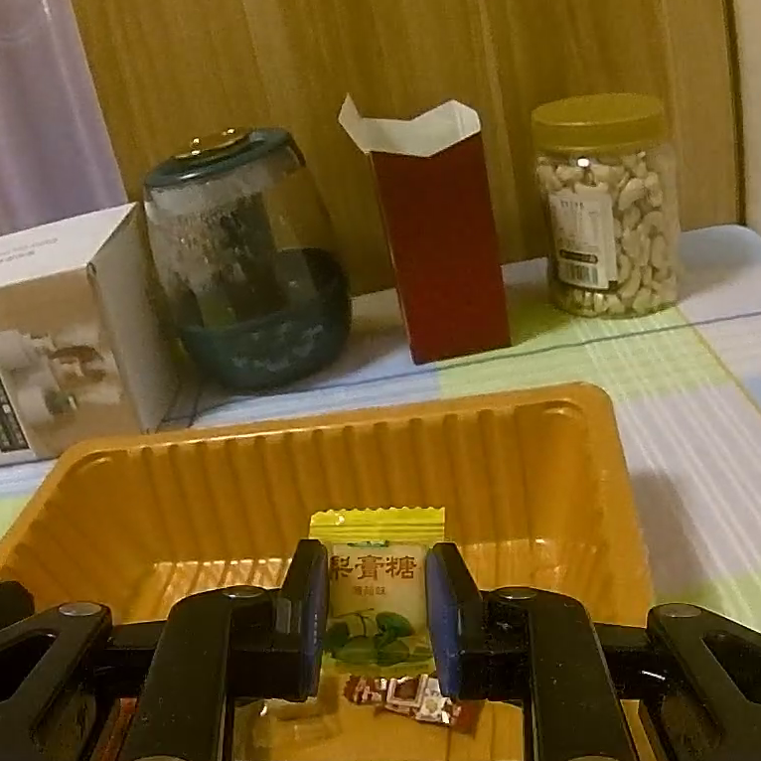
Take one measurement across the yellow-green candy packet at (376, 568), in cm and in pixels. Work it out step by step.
Actual span ≈ 3.1 cm
Edges: (376, 509), (376, 676)
Apparent span = 676 - 509 = 167 px
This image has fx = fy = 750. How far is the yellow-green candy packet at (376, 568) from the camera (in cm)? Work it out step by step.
Distance from the camera = focal length × actual span / apparent span = 750 × 3.1 / 167 = 13.9 cm
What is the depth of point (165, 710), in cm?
6.7
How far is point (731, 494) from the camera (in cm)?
32.1
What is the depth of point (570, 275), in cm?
48.8
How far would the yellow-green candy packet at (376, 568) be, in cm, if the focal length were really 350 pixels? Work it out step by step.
Distance from the camera = focal length × actual span / apparent span = 350 × 3.1 / 167 = 6.5 cm
